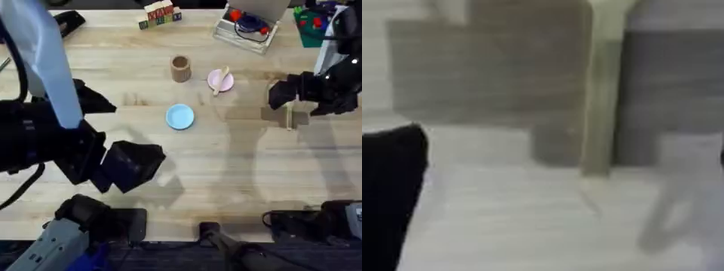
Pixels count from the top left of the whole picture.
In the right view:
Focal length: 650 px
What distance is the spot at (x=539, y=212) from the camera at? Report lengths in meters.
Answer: 0.268 m or so.
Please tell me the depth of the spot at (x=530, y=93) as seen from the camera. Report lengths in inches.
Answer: 9.5 in from the camera.
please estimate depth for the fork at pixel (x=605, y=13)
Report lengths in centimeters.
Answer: I'd say 21.8 cm.
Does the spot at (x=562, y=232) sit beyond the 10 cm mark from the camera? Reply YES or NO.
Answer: YES
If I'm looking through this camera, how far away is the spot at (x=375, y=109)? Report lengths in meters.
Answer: The spot at (x=375, y=109) sits about 0.251 m away.
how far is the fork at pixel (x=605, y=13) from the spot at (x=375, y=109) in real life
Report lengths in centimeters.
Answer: About 9.6 cm, straight-line.
